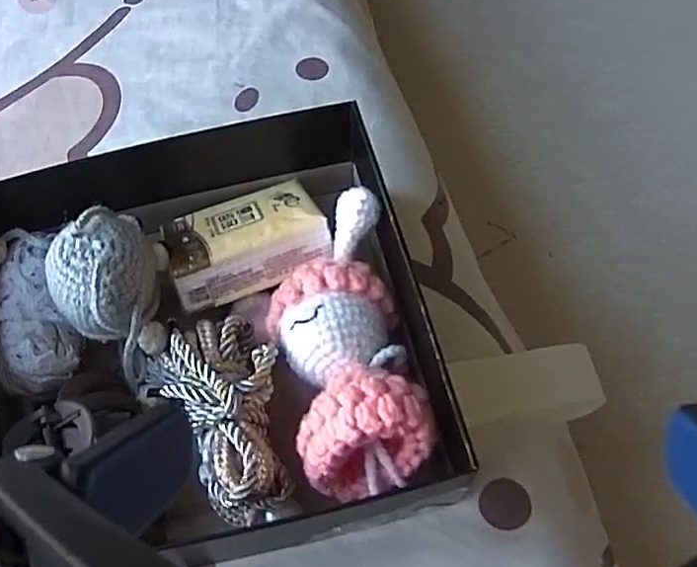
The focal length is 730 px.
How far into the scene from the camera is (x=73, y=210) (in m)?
0.346

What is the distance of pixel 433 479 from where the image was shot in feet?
0.832

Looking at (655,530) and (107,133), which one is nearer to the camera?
(107,133)

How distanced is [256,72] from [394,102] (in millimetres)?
87

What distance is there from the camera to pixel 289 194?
0.349 meters

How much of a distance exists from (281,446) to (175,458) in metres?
0.180

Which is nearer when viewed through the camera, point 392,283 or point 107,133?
point 392,283

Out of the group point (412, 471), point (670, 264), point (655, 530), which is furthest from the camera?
point (670, 264)

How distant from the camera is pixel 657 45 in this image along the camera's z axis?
2.219 ft

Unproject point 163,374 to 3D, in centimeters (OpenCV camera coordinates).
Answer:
(-8.1, 4.0, 31.3)

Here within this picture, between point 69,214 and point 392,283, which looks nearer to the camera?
point 392,283

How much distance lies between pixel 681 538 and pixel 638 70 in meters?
0.445

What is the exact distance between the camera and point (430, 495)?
0.270 meters

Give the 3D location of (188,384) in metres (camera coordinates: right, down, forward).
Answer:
(-0.067, 0.043, 0.302)

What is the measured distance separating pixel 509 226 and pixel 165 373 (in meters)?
0.350

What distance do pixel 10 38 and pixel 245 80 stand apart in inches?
7.43

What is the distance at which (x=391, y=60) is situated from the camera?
67.0cm

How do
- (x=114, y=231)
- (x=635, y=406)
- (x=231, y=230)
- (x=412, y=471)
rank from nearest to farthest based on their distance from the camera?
1. (x=412, y=471)
2. (x=114, y=231)
3. (x=231, y=230)
4. (x=635, y=406)

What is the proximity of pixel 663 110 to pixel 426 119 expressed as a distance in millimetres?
229

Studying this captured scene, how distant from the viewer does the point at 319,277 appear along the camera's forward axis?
30.5cm

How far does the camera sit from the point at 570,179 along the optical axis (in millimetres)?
599

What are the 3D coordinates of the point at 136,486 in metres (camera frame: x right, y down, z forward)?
(-0.033, 0.031, 0.107)

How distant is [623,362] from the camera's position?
1.704 ft
